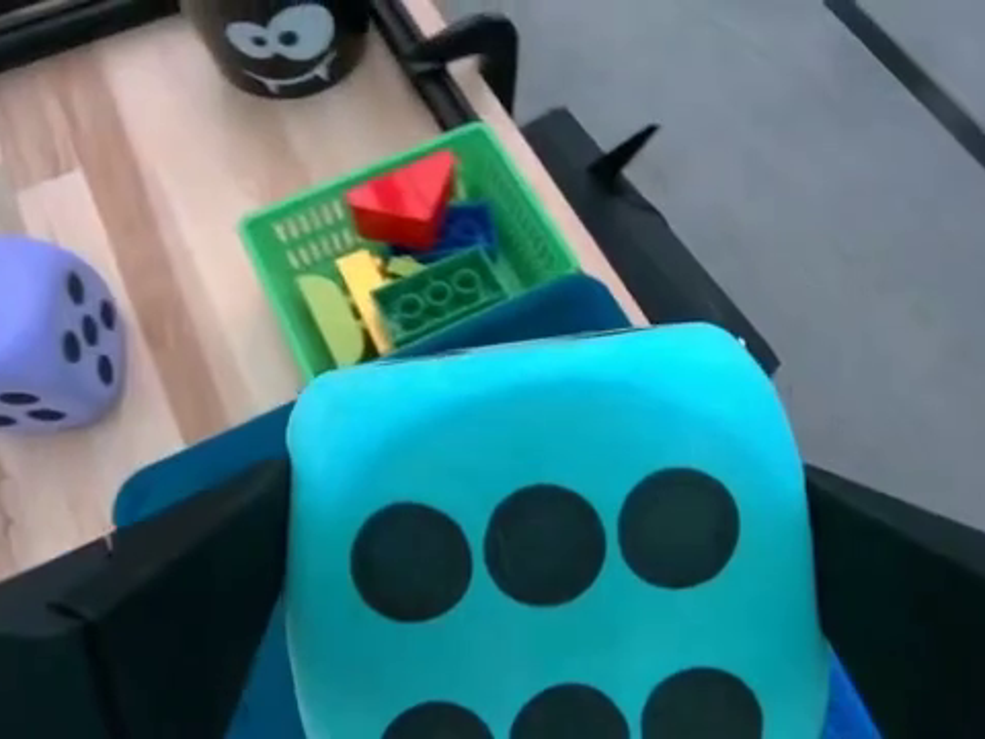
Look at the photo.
### which way should the gripper go, right or left, to give the green bin at [417, 245] more room?
right

### To get to the large cyan dotted die at [538, 536], does the green bin at [417, 245] need to travel up or down in the frame?
down

### If the robot picked up the large cyan dotted die at [538, 536] and carried it to the green bin at [417, 245], would that object end up farther from the camera or closer to it than where it started?
farther

